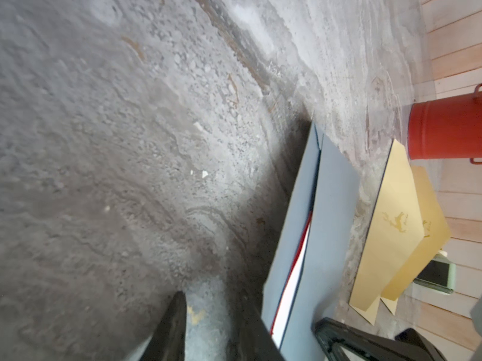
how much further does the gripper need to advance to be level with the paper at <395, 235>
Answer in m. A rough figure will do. About 0.13 meters.
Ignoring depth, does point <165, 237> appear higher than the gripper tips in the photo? Yes.
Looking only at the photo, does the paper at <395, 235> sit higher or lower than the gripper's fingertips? Higher.
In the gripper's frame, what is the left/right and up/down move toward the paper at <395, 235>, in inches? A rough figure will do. Right 9 inches / down 3 inches.
